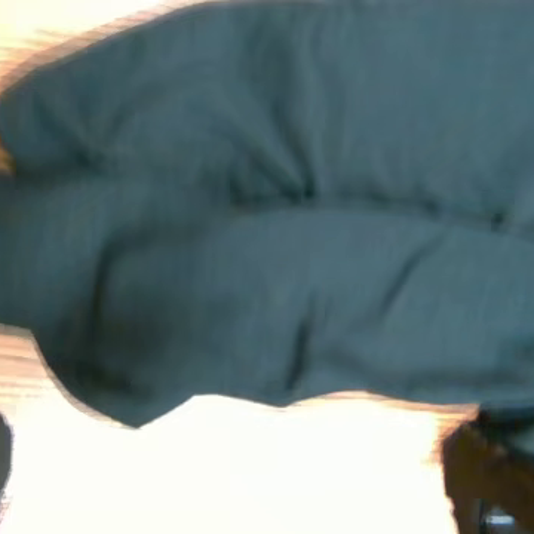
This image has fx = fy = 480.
Prompt: how much left or right till im lined up with the dark fabric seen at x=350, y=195
Answer in cm.
Response: right 6.8 cm

Prompt: How much does the wrist need to advance for the fingertips to be even with the dark fabric, in cm?
Response: 19.4 cm

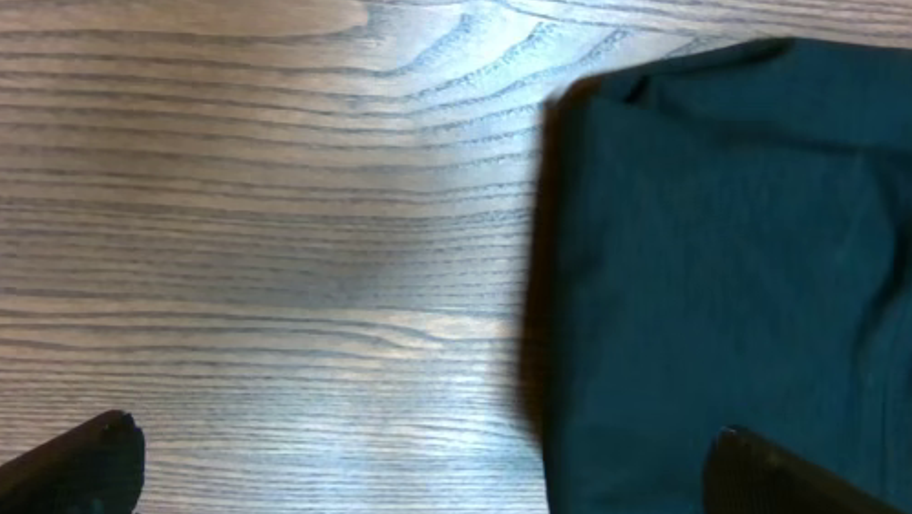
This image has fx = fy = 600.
Prompt: how much left or right till im lined up with the dark fabric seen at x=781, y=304
Answer in cm.
Response: right 14.2 cm

Prompt: How much does the wrist need to advance for the fingertips to be even with the dark fabric, in cm?
Response: 13.0 cm

